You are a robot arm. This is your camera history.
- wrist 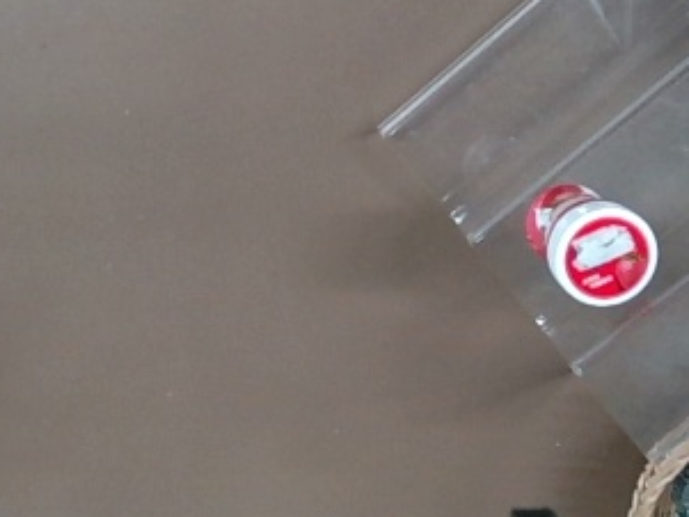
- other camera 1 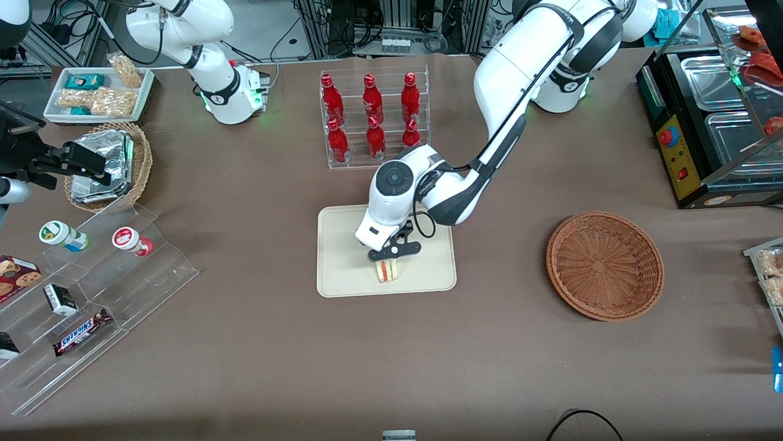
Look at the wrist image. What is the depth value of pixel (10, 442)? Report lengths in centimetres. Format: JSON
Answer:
{"value_cm": 67.2}
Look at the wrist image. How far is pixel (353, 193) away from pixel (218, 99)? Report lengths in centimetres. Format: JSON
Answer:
{"value_cm": 11.2}
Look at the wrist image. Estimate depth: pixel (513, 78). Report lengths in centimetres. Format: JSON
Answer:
{"value_cm": 60.2}
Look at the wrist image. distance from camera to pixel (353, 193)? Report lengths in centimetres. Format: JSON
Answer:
{"value_cm": 62.5}
